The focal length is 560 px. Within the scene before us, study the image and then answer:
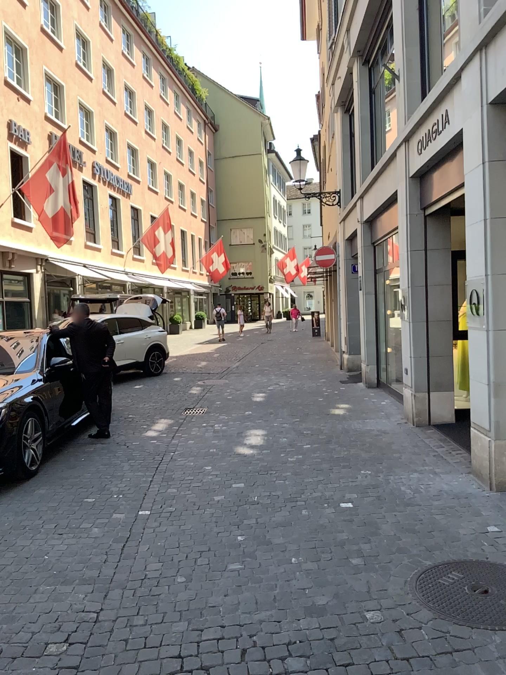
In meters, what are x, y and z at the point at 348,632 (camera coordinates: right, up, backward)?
(0.45, -1.44, -2.73)

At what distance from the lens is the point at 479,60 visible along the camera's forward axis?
14.9 feet

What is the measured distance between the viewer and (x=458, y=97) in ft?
16.4

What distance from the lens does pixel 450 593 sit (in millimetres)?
3023

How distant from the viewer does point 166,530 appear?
13.6 ft

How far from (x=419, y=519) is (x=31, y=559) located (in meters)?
2.68

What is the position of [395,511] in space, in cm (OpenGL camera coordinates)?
(106, -132, -422)

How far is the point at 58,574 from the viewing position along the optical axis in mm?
3494

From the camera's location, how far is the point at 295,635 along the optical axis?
2736 millimetres

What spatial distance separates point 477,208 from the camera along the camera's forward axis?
15.1 feet

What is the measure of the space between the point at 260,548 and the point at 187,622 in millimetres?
904

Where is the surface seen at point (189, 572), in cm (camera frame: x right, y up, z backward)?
(-39, -145, -345)

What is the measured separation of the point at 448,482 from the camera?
15.7ft

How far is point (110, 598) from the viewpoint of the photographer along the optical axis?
3191 mm
